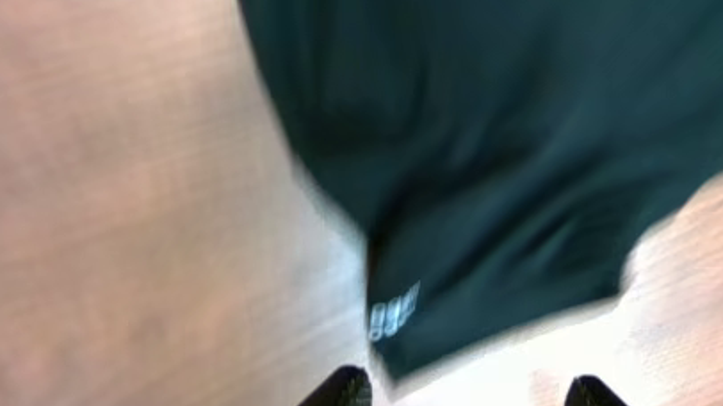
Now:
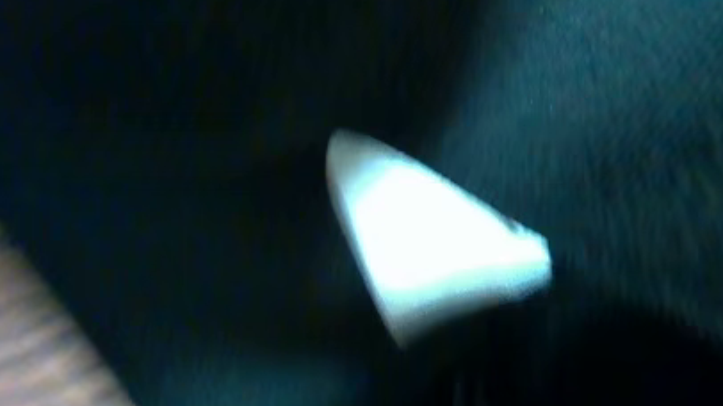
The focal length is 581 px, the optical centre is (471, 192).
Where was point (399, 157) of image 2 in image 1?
out of view
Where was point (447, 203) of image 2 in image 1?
out of view
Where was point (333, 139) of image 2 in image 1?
out of view
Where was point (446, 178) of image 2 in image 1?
out of view
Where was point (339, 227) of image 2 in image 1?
out of view
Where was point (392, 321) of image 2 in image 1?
out of view
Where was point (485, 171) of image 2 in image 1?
out of view
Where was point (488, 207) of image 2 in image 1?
out of view
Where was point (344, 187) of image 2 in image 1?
out of view
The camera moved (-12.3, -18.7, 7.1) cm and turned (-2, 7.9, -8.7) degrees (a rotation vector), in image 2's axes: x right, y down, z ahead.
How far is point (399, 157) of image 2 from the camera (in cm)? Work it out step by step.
Same point in image 1: out of view, so can't triangulate
Depth by eye ≈ 9.7 cm
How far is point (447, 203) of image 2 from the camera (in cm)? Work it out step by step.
Same point in image 1: out of view, so can't triangulate
Depth by eye ≈ 10.0 cm
